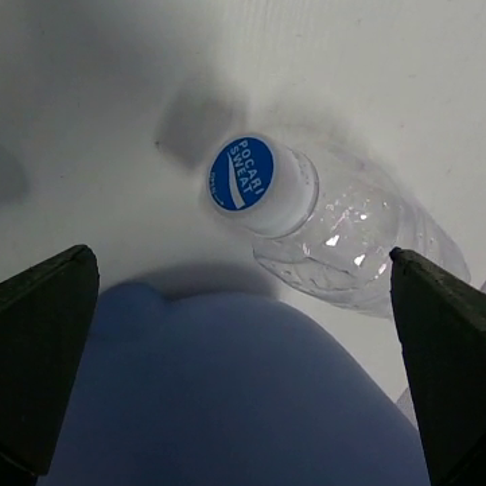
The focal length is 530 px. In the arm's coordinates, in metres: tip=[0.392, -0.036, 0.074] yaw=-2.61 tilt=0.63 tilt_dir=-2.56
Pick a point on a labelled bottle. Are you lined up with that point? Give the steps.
Labelled bottle: pixel (322, 213)
Spot straight below the gripper: (145, 145)
Offset right in the picture: about 0.042 m
Offset up in the picture: about -0.020 m
Picture right, in the arm's axes = (cos(yaw), sin(yaw)) = (cos(-2.61), sin(-2.61)) = (-0.862, -0.507)
Picture up, in the arm's axes = (-sin(yaw), cos(yaw)) = (0.507, -0.862)
Move = offset right * picture right + offset up * picture up = 0.042 * (-0.862, -0.507) + (-0.020) * (0.507, -0.862) = (-0.046, -0.004) m
New position = tip + move = (0.392, -0.036) + (-0.046, -0.004) = (0.346, -0.040) m
Length of the move = sqrt((-0.046)^2 + (-0.004)^2) = 0.046 m
Lined up (within 0.02 m)? 0.046 >= 0.02, so no
